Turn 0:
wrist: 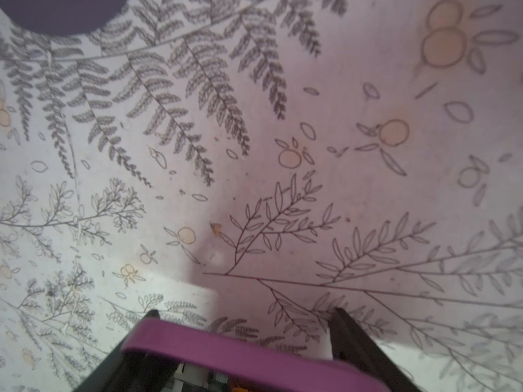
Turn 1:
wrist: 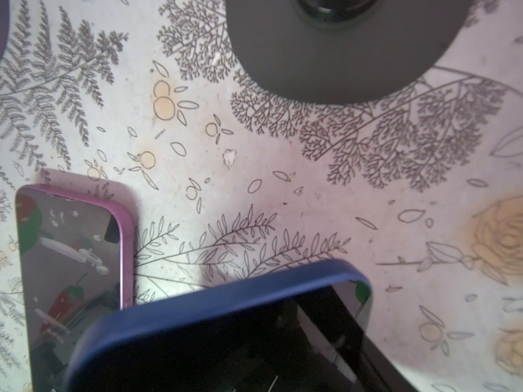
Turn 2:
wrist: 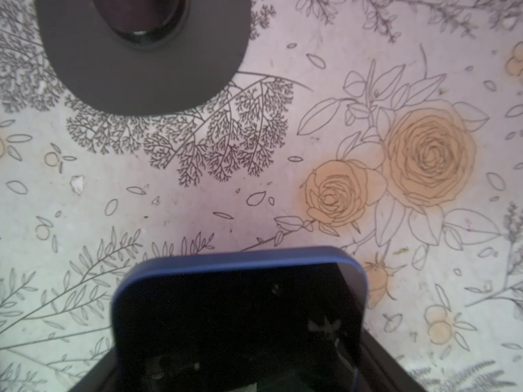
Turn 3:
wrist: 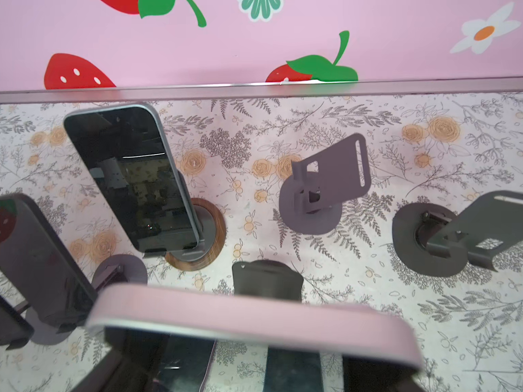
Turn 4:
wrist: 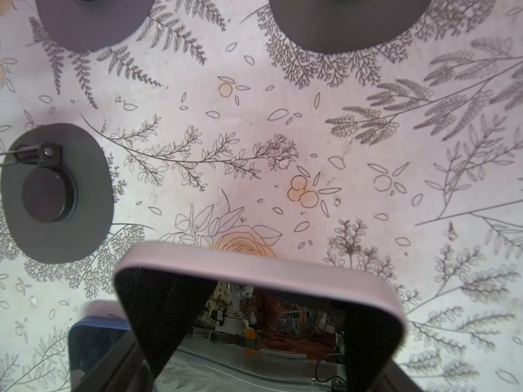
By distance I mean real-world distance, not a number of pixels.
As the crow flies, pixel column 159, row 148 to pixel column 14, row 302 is 14.4 centimeters.
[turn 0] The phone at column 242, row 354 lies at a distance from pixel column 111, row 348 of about 12.9 centimeters.
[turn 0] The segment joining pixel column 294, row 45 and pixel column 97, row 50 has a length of 7.7 centimeters.
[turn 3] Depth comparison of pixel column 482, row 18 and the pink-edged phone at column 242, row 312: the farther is pixel column 482, row 18.
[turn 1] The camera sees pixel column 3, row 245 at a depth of 13.7 centimeters.
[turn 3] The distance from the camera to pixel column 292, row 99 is 36.4 centimeters.
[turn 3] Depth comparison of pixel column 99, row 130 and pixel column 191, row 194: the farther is pixel column 191, row 194.
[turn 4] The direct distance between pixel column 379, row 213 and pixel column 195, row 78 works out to 12.0 centimeters.
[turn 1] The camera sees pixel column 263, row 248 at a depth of 10.2 centimeters.
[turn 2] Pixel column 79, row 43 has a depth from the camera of 8.3 centimeters.
